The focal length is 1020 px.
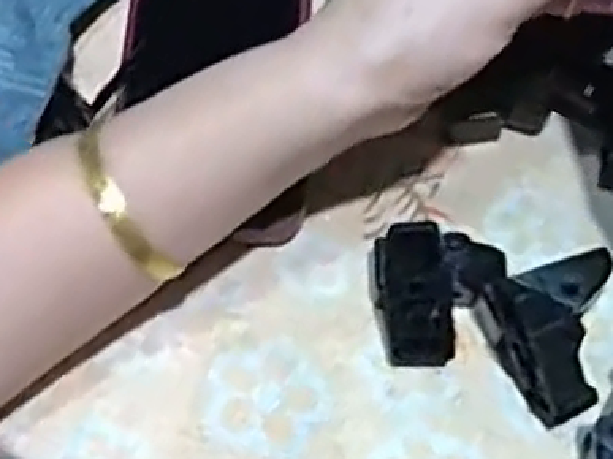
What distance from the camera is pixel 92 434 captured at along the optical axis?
358 millimetres

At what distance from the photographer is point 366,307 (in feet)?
1.25

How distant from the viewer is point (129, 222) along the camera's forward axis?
31.7cm

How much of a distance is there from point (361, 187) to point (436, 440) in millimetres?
105

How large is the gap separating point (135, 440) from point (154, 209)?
91 mm

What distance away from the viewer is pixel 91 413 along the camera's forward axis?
36.2cm

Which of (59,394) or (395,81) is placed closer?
(395,81)

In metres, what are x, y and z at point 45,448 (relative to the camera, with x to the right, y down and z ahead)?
(-0.091, 0.077, 0.356)

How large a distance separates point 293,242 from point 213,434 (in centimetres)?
8.1

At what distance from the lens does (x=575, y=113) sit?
1.353 ft

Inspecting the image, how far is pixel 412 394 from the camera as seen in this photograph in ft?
1.19

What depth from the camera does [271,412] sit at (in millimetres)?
363

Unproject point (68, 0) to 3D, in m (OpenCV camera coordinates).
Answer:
(-0.100, -0.097, 0.428)

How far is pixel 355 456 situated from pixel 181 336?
77 mm

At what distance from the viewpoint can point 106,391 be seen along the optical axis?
367 millimetres

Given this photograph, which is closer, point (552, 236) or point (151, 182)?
point (151, 182)

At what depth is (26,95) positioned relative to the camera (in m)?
0.39

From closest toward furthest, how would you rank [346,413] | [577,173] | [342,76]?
[342,76], [346,413], [577,173]

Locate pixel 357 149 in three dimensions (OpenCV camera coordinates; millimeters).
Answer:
(20, -32, 405)

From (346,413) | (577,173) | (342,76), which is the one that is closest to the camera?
(342,76)

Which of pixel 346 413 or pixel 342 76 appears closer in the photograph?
pixel 342 76

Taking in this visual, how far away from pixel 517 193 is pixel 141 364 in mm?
159

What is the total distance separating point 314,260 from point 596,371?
4.34 inches
